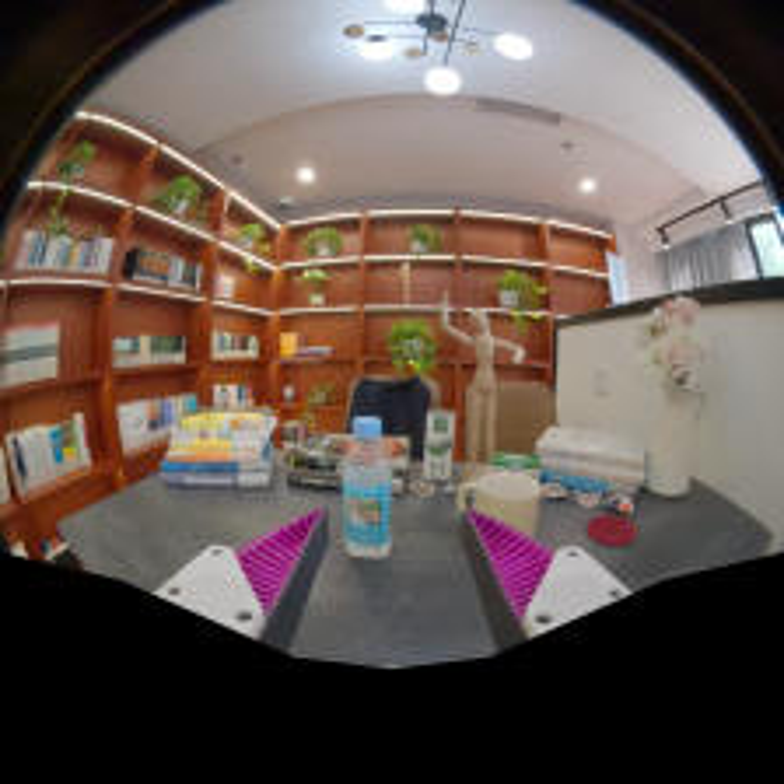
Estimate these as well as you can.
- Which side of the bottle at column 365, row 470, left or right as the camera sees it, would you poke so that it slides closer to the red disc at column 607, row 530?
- left
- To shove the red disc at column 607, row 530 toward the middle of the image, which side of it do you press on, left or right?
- right
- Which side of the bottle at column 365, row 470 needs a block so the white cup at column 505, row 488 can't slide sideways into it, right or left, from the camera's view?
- right
